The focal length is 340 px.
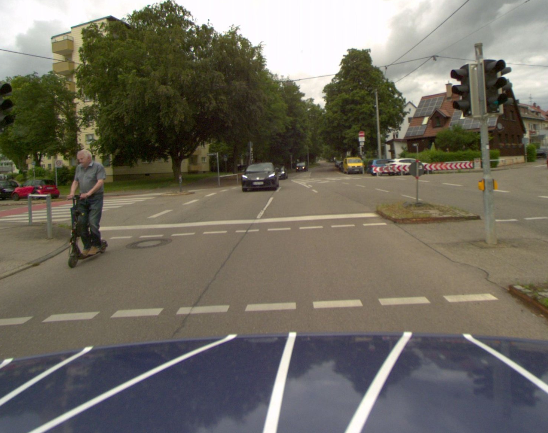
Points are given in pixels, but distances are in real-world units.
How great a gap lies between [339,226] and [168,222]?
497cm

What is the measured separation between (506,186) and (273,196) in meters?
10.9

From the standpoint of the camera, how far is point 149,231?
30.1 ft

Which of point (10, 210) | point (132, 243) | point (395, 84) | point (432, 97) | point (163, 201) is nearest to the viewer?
point (132, 243)

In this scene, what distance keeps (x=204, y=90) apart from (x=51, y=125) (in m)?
15.9

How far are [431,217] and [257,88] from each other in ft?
92.5

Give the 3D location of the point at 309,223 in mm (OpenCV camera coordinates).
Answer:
(964, 155, 9211)

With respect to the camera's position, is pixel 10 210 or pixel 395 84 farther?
pixel 395 84

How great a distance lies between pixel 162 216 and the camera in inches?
450

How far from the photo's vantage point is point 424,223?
790 cm

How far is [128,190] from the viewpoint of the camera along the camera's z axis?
3071 cm

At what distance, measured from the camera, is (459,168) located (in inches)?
1125

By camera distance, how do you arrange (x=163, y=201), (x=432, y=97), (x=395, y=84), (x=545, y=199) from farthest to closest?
(x=395, y=84)
(x=432, y=97)
(x=163, y=201)
(x=545, y=199)

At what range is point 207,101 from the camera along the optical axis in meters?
27.7

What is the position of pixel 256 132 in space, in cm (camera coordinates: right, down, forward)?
(-223, -1075, 4283)

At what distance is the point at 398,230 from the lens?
24.8 ft

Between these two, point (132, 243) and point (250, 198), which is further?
point (250, 198)

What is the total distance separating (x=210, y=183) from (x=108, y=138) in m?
10.2

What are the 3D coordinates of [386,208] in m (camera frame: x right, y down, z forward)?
(3.62, -0.27, 10.81)

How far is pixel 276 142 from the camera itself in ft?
170

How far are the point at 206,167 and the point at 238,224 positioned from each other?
54590mm

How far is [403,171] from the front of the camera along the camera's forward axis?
27726 mm

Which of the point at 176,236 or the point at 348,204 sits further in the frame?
the point at 348,204
